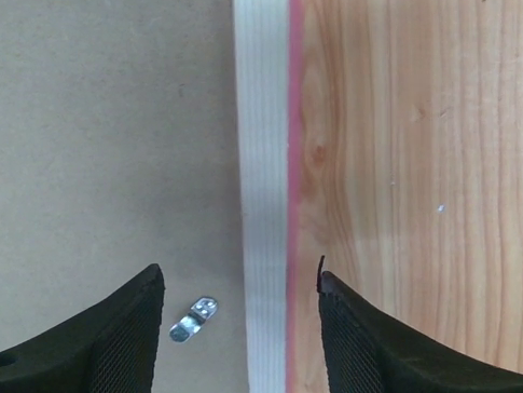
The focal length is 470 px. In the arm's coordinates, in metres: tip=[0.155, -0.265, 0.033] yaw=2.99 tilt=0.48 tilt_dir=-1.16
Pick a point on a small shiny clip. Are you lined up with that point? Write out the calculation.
Small shiny clip: at (203, 310)
Where the gripper would land: (252, 249)
Error right in the picture ≈ -0.019 m
Error up in the picture ≈ -0.030 m
Picture right, in the arm's axes = (cos(yaw), sin(yaw)) = (cos(2.99), sin(2.99)) = (-0.989, 0.151)
Picture up, in the arm's axes = (-sin(yaw), cos(yaw)) = (-0.151, -0.989)
Move = error right × picture right + error up × picture up = -0.019 × (-0.989, 0.151) + (-0.030) × (-0.151, -0.989) = (0.023, 0.027) m
Goal = tip + move = (0.155, -0.265) + (0.023, 0.027) = (0.178, -0.238) m
Distance to move = √(0.023² + 0.027²) = 0.035 m
Lined up (within 0.02 m)? 0.035 ≥ 0.02, so no
